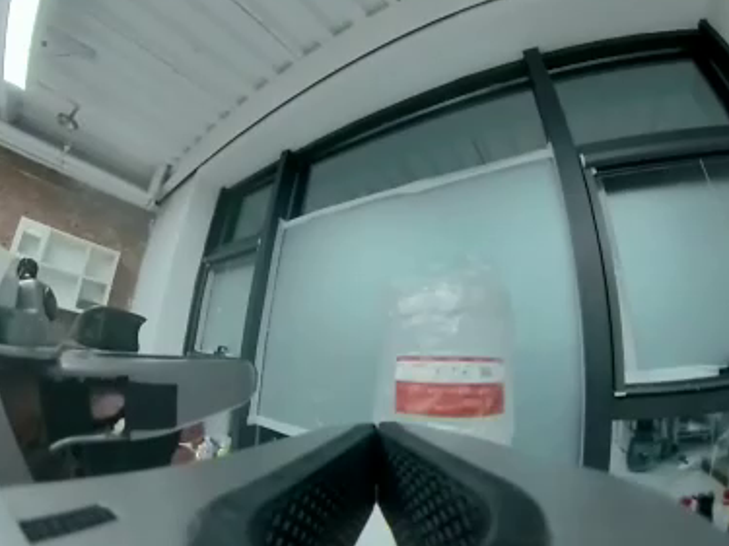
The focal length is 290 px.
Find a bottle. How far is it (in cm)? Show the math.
Location: (448, 346)
Opposite edges: (388, 338), (511, 360)
Span in the image = √((511 − 388)² + (360 − 338)²) = 125 px
Physical span ≈ 21.7 cm
Distance = focal length × physical span / span in the image = 290 × 21.7 / 125 = 50.3 cm
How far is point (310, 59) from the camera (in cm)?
147.7
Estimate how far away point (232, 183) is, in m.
2.37
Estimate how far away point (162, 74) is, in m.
1.51
